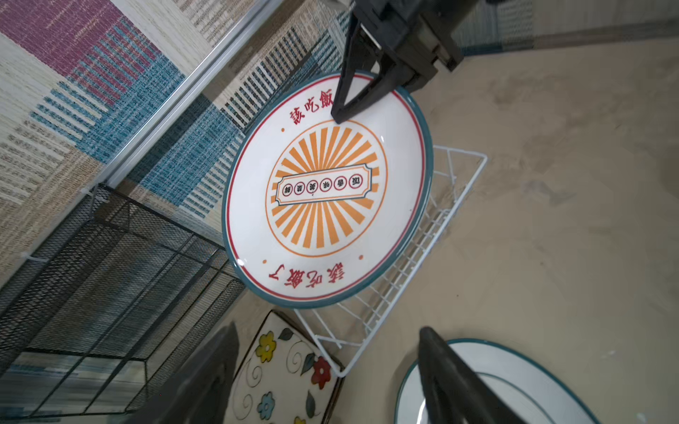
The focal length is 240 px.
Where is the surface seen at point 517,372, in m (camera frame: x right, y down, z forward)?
(0.216, 0.178, 0.270)

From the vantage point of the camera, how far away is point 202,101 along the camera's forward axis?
49.2cm

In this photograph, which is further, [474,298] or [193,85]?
[193,85]

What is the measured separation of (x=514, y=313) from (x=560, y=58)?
1.598ft

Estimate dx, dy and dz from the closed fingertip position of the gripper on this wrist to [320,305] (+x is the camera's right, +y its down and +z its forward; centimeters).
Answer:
(-0.6, 1.2, 6.4)

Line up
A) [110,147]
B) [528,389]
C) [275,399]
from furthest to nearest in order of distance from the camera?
[110,147]
[275,399]
[528,389]

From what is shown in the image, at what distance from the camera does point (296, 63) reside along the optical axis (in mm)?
572

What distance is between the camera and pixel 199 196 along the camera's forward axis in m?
0.55

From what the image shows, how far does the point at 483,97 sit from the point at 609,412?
517mm

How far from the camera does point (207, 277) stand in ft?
1.96

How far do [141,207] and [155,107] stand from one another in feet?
0.59

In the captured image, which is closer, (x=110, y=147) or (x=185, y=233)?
(x=110, y=147)

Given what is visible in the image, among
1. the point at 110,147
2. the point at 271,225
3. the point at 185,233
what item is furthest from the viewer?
the point at 185,233

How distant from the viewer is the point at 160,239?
0.52 m

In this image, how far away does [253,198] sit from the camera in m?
0.23

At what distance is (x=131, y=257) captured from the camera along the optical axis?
1.679ft

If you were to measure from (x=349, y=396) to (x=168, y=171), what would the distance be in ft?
1.72

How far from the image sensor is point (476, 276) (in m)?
0.36

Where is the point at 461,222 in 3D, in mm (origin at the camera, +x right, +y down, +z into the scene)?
(232, 27, 414)

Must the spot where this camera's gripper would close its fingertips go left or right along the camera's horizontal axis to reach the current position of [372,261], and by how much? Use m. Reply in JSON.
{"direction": "right", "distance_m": 0.030}

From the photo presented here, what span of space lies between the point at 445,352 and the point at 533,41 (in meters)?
0.75

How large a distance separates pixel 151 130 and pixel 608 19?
34.24 inches

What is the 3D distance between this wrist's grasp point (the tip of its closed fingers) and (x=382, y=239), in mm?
85

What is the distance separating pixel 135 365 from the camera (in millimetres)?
565

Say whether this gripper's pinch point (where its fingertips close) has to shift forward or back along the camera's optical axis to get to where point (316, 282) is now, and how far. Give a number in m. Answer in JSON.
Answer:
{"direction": "forward", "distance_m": 0.077}

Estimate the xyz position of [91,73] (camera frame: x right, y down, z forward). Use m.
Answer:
(-0.392, -0.206, 0.392)

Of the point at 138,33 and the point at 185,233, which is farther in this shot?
the point at 185,233
